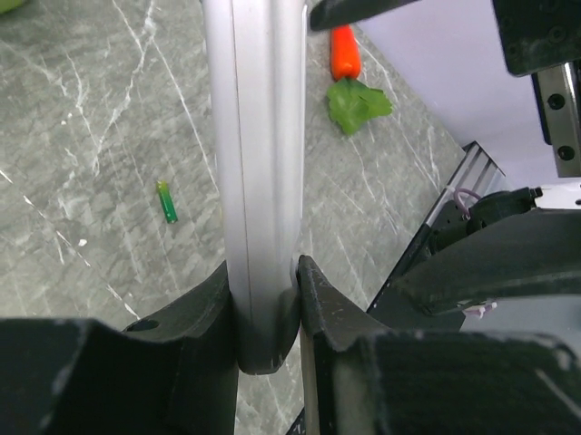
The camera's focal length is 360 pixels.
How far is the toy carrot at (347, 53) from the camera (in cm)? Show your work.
Actual size ≈ 4.2 cm
Edges: (330, 53), (358, 53)
Size in pixels = 358 − 330 = 28 px
Distance from the camera = focal length × actual size / size in pixels = 360 × 4.2 / 28 = 54.0 cm
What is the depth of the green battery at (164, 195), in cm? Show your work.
Actual size ≈ 4.4 cm
Edges: (160, 180), (172, 222)
Size in pixels = √((172 − 160)² + (222 − 180)²) = 44 px
Distance from the camera = focal length × actual size / size in pixels = 360 × 4.4 / 44 = 36.0 cm
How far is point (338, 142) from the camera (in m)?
0.506
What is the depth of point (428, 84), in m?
0.672
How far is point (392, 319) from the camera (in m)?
0.434
